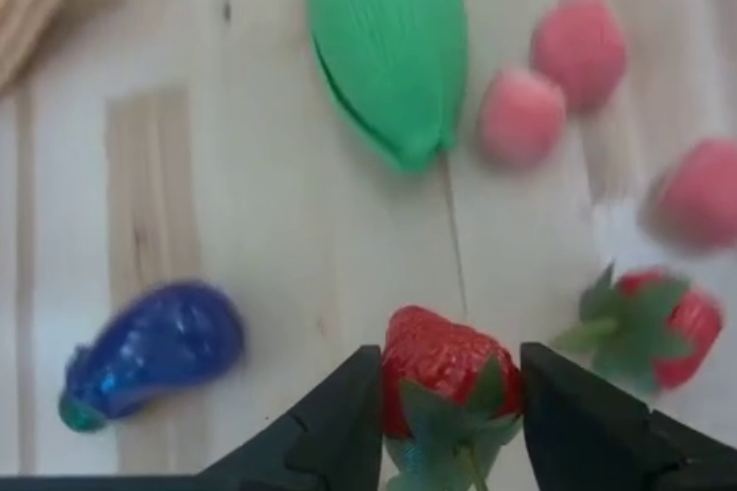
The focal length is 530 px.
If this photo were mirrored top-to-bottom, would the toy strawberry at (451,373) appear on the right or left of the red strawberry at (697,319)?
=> left
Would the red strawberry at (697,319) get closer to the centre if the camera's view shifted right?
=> yes
